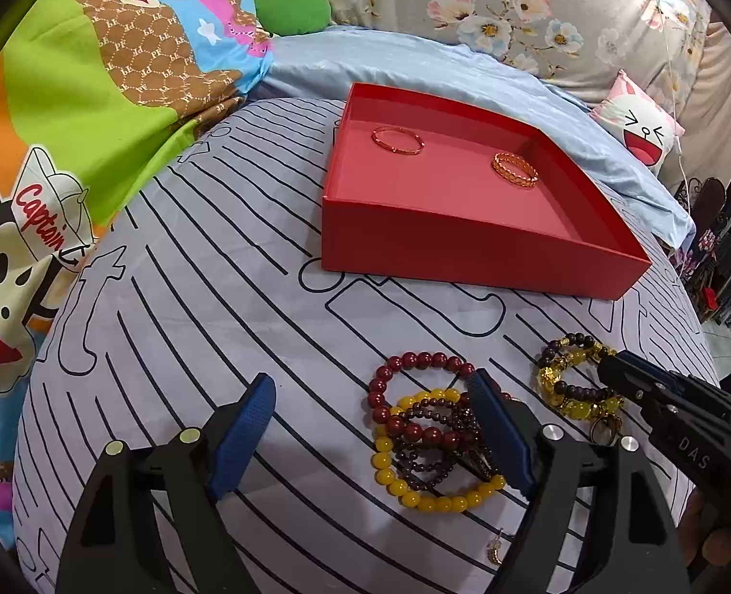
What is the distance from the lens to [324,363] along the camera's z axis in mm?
133

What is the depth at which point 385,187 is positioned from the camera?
21.8 centimetres

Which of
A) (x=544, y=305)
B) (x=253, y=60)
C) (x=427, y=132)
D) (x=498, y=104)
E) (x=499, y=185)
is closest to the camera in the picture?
(x=544, y=305)

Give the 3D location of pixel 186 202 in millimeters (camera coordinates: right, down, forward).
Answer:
(-134, -70, 184)

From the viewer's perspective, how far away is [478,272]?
0.159m

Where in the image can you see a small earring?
(495,553)

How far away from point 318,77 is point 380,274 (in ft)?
1.329

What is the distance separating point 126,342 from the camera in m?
0.118

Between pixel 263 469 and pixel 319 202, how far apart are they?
0.169 metres

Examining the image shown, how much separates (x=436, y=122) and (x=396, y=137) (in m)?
0.061

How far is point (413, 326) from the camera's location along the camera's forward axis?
0.151 meters

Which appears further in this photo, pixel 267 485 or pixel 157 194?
pixel 157 194

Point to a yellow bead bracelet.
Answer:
(418, 496)

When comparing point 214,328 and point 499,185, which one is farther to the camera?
point 499,185

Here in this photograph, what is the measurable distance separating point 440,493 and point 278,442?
0.073 metres

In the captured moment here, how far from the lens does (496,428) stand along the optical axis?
0.083m

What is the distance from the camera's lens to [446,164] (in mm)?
259

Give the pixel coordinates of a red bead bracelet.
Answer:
[418,366]

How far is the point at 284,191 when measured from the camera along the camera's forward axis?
202 mm

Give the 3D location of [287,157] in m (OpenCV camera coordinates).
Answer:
(-0.068, -0.122, 0.232)
